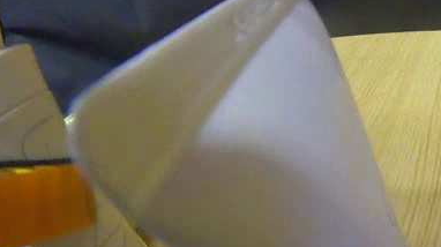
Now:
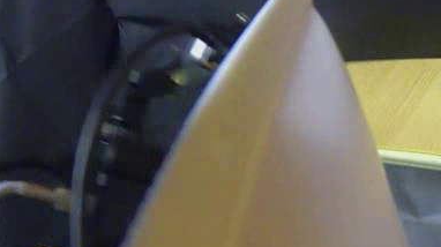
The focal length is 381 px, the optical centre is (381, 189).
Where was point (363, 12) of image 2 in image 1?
[169, 11]
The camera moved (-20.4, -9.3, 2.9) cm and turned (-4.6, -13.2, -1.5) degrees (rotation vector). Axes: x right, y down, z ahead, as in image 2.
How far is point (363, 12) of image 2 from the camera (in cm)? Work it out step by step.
Same point in image 1: (169, 11)
Lens distortion: too large to triangulate
Depth ≈ 52.9 cm
